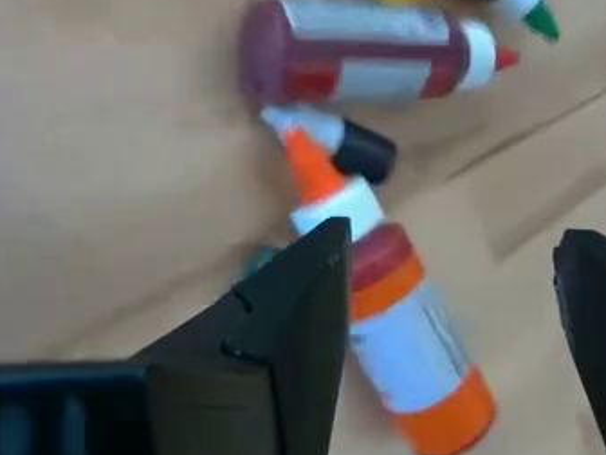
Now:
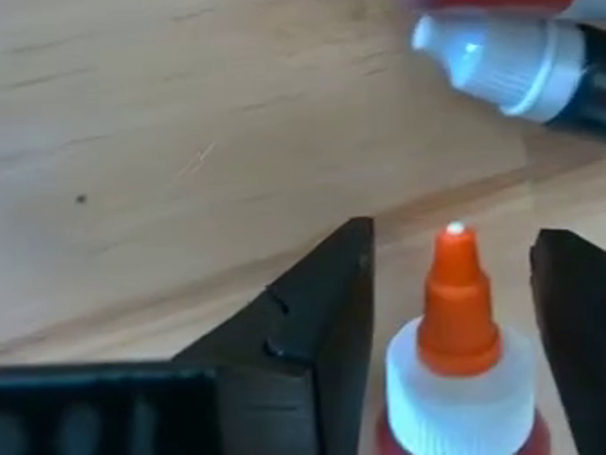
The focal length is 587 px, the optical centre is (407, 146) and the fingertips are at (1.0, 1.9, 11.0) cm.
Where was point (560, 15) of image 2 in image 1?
[331, 99]
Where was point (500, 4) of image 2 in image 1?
[304, 97]
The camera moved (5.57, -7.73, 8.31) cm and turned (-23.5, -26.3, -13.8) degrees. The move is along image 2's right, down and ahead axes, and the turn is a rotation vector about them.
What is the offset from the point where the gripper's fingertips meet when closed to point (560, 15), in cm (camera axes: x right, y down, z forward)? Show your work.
Same point in image 1: (331, 99)
Lens distortion: small
Without the rotation = (331, 99) rotated by (23.5, 26.3, 13.8) degrees = (669, -164)
Shift in y = -164 - 15 = -179 px
Pixels from centre = -164 - 146 = -310 px
Depth = (focal length × move down - pixels from centre × move ahead) / shift = (587 × (-7.73) - (-310) × 8.31) / (-179) = (-4537.51 - (-2576.1)) / (-179) = -1961.41 / (-179) = 11.0 cm
Right of the camera = (x - centre x) × depth / focal length = (560 - 407) × 11.0 / 587 = 2.9 cm
Down from the camera = (y - centre y) × depth / focal length = (15 - 146) × 11.0 / 587 = -2.5 cm
From the fingertips = (right, down, depth) - fingertips = (2.9, -2.5, 11.0) - (1.0, 1.9, 11.0) = (1.9, -4.4, 0.0) cm
Is that point where the fingertips would close? no
